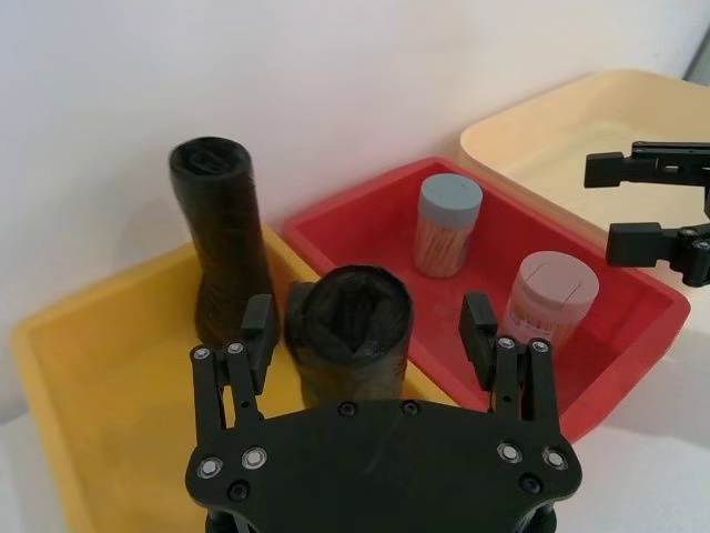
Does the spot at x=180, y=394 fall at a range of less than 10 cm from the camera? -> No
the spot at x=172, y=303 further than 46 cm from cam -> No
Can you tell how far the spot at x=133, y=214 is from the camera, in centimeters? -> 27.7 cm
